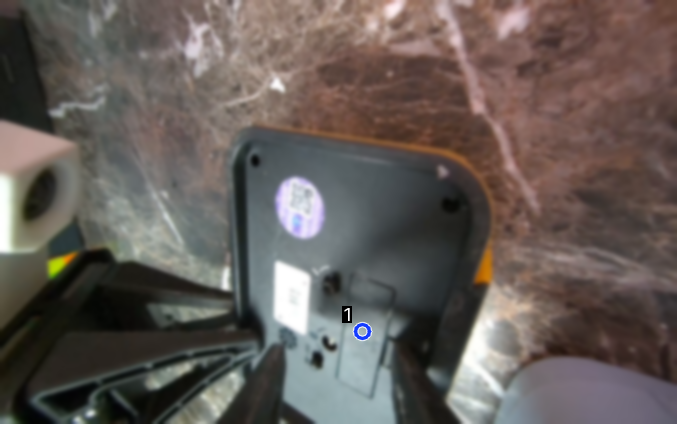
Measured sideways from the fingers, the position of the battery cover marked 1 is 1.1 cm right.
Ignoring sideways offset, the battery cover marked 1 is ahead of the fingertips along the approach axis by 0.6 cm.
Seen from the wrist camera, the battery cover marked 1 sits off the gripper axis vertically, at 0.5 cm up.
